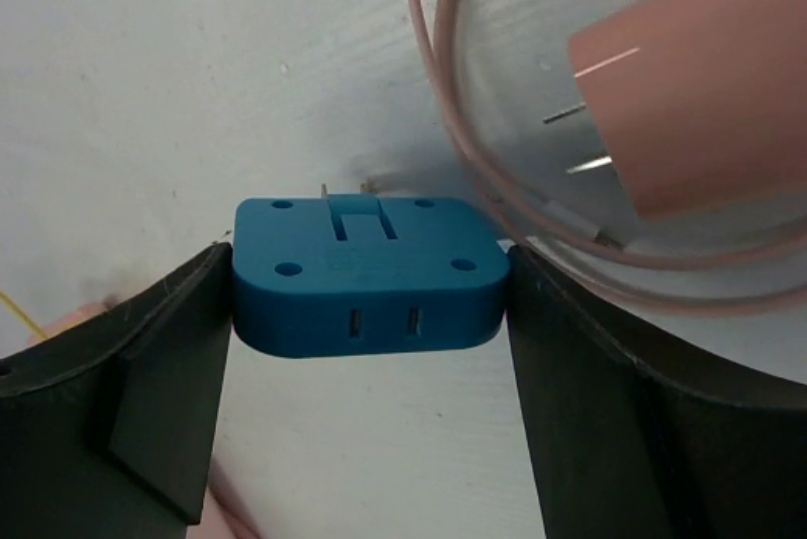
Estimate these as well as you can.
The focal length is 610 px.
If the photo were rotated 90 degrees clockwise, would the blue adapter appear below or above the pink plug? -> above
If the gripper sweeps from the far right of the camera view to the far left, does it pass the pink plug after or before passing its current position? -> before
